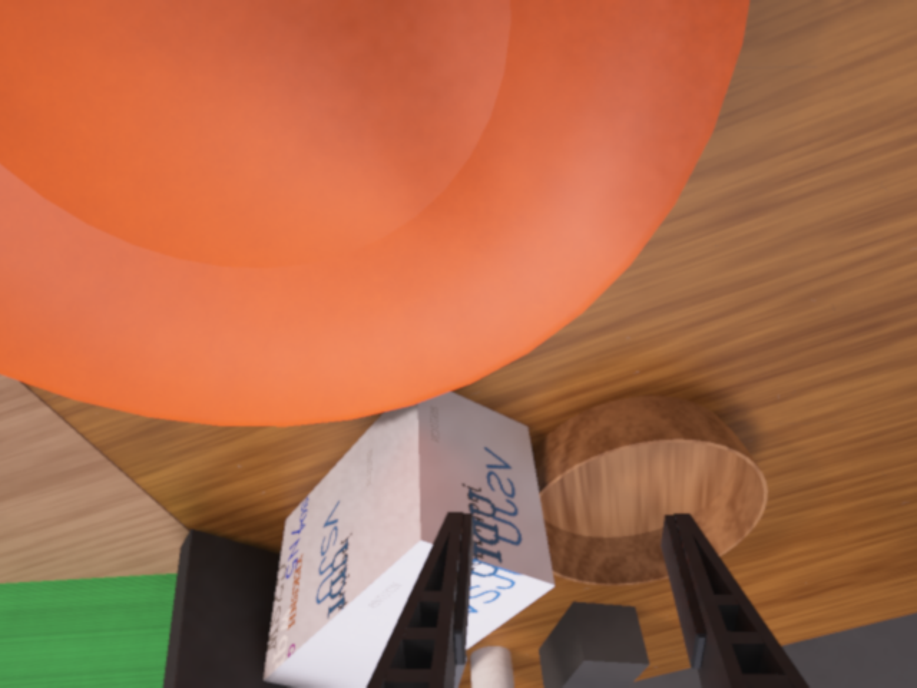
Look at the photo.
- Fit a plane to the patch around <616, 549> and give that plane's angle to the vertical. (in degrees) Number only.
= 13
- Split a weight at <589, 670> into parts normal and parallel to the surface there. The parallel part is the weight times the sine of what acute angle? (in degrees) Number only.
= 0
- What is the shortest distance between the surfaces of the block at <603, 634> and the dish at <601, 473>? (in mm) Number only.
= 61
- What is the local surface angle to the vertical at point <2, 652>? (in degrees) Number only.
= 0
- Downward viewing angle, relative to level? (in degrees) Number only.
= 48
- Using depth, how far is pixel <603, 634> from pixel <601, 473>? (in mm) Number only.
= 118
